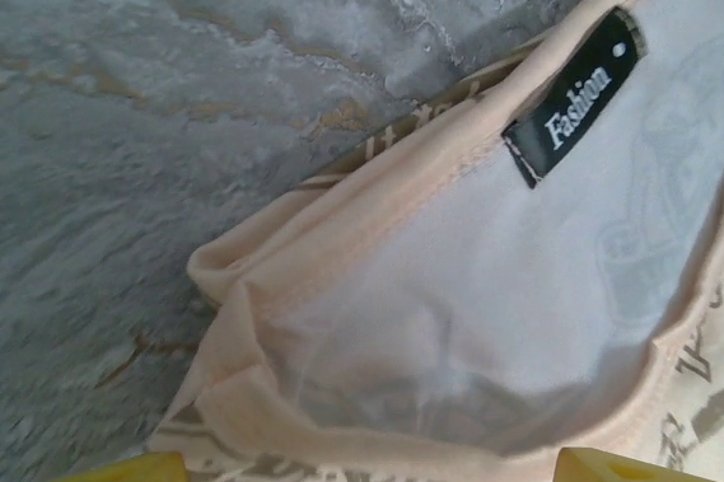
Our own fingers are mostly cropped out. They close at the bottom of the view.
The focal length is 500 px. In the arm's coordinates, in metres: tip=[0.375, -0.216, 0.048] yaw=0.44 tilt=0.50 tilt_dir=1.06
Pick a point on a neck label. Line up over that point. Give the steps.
Neck label: pixel (542, 136)
Spot straight below the gripper: (353, 461)
Offset right in the picture ≈ 0.049 m
Offset up in the picture ≈ 0.066 m
Picture right, in the arm's axes = (cos(yaw), sin(yaw)) = (cos(0.44), sin(0.44)) = (0.905, 0.426)
Picture up, in the arm's axes = (-sin(yaw), cos(yaw)) = (-0.426, 0.905)
Move = offset right × picture right + offset up × picture up = 0.049 × (0.905, 0.426) + 0.066 × (-0.426, 0.905) = (0.016, 0.081) m
New position = tip + move = (0.375, -0.216) + (0.016, 0.081) = (0.391, -0.135) m
Length of the move = √(0.016² + 0.081²) = 0.083 m
Lined up before moving (within 0.02 m)? 0.083 ≥ 0.02, so no
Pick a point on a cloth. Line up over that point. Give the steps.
Cloth: pixel (433, 324)
Spot straight below the gripper: (353, 461)
Offset right in the picture ≈ 0.021 m
Offset up in the picture ≈ 0.024 m
Picture right, in the arm's axes = (cos(yaw), sin(yaw)) = (cos(0.44), sin(0.44)) = (0.905, 0.426)
Picture up, in the arm's axes = (-sin(yaw), cos(yaw)) = (-0.426, 0.905)
Move = offset right × picture right + offset up × picture up = 0.021 × (0.905, 0.426) + 0.024 × (-0.426, 0.905) = (0.009, 0.031) m
New position = tip + move = (0.375, -0.216) + (0.009, 0.031) = (0.384, -0.185) m
Length of the move = √(0.009² + 0.031²) = 0.032 m
Lined up before moving (within 0.02 m)? 0.032 ≥ 0.02, so no
